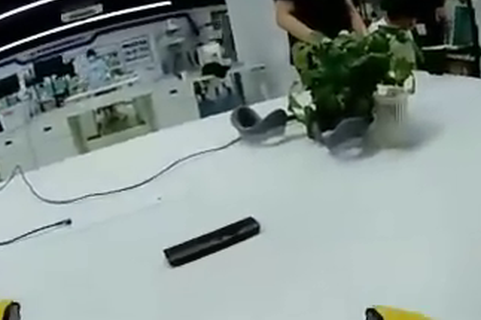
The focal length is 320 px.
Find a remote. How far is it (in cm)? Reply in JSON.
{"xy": [212, 241], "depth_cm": 44.7}
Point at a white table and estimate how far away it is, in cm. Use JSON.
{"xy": [419, 203], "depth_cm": 40.6}
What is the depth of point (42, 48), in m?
3.95
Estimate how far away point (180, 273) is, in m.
0.41
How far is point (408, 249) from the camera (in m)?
0.33
